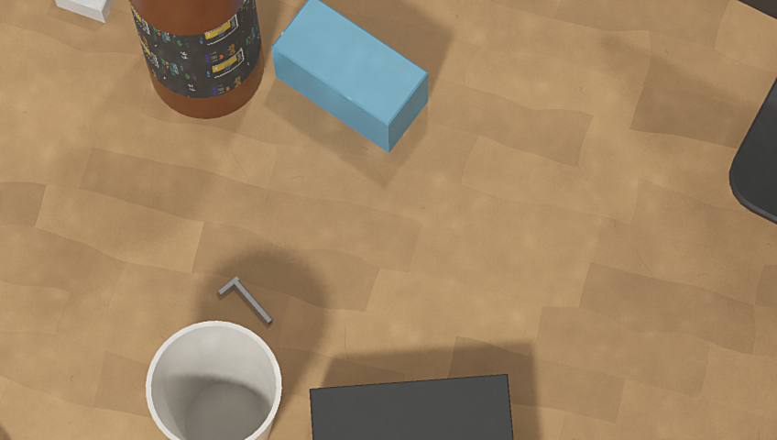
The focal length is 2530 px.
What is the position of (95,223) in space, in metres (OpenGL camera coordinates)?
(-0.189, -0.002, -1.637)

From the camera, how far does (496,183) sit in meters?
1.642

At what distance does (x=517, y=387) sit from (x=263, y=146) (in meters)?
0.230

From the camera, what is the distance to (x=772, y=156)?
1.636 metres

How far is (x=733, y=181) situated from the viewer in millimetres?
1632

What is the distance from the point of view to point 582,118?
1655 millimetres

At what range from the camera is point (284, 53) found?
161.0cm

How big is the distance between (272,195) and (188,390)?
0.476 feet

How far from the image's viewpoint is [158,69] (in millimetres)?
1593

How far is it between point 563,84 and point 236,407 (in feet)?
0.994

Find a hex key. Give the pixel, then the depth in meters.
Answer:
(246, 297), 1.616 meters

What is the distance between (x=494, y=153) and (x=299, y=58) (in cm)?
14.5

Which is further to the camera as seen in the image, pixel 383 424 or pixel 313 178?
pixel 313 178

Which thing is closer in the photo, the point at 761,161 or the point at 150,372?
the point at 150,372

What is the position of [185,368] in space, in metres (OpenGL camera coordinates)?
(-0.125, -0.091, -1.554)

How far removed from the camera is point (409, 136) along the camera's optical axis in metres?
1.653

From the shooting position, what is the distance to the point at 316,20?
1616 mm
